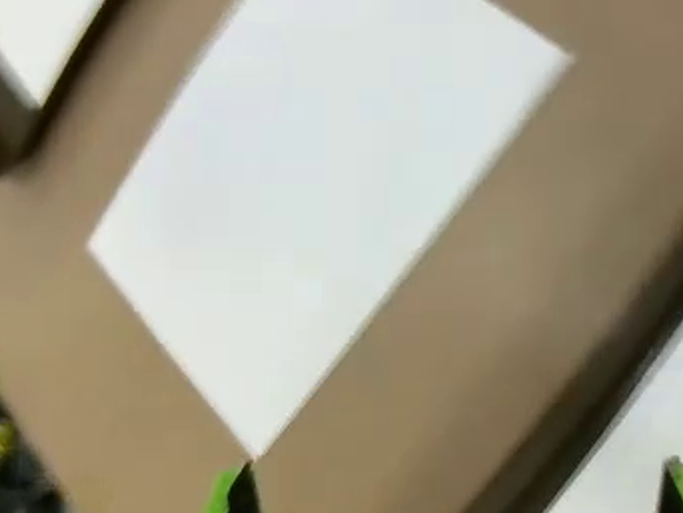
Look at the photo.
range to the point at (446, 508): 36.6 cm
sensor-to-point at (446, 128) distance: 38.2 cm
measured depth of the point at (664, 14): 32.7 cm
